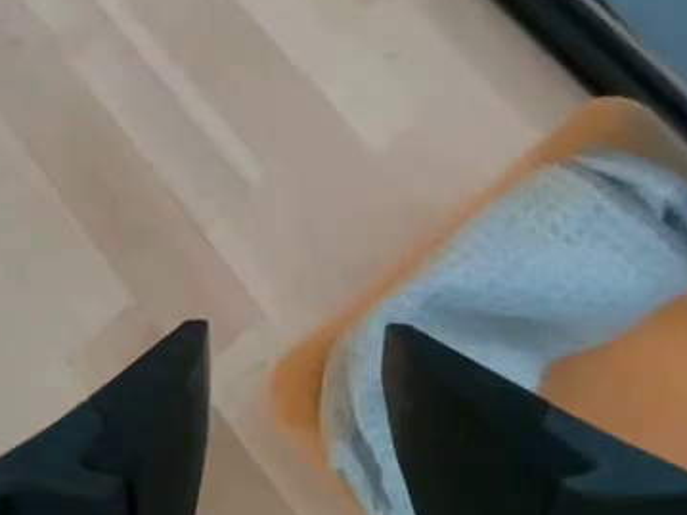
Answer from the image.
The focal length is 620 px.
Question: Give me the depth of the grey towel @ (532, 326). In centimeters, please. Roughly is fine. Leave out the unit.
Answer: 26

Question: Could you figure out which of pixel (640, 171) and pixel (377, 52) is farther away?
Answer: pixel (377, 52)

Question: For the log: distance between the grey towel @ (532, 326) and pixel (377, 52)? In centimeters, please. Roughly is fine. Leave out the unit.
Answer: 16

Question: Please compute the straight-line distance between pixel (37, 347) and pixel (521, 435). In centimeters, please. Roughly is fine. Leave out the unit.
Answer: 29

